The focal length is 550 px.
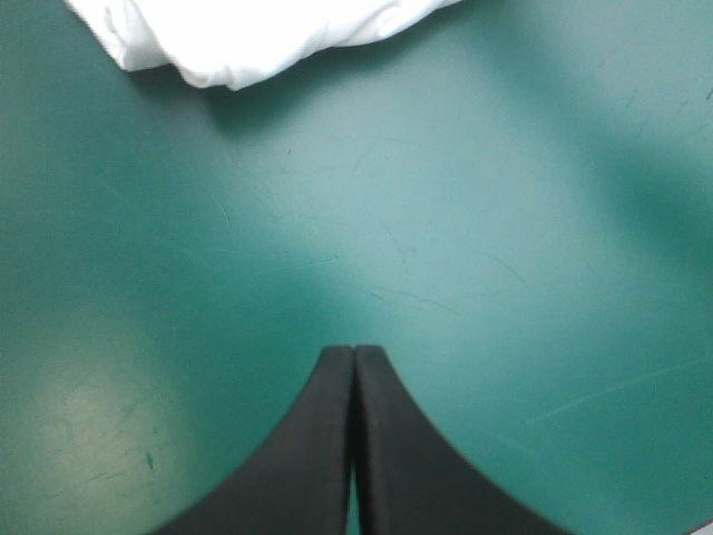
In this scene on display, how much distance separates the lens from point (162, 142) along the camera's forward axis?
1.014 feet

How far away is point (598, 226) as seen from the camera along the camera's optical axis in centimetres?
32.1

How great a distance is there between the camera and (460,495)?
6.6cm

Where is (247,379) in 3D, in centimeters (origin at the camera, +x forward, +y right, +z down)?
(30.3, -5.7, 7.7)

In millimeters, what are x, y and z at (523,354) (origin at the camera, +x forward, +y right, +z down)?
(313, 97, 65)

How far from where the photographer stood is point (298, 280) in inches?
12.15

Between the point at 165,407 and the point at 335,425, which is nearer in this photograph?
the point at 335,425

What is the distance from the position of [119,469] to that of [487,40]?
31.5 cm

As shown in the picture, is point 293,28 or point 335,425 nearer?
point 335,425

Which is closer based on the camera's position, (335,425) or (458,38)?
(335,425)

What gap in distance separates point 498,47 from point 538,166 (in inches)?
2.91

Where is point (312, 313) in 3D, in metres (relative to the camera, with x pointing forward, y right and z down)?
(0.308, -0.022, 0.041)

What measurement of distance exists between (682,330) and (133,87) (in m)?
0.341

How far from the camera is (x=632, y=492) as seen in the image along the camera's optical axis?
1.023 feet

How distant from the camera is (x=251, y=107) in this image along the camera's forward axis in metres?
0.314

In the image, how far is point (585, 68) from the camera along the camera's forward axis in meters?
0.327

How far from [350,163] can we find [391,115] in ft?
0.121

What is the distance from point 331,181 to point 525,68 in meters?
0.132

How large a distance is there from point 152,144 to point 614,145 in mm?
265

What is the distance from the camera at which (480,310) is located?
313 mm

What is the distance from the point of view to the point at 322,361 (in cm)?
10.7
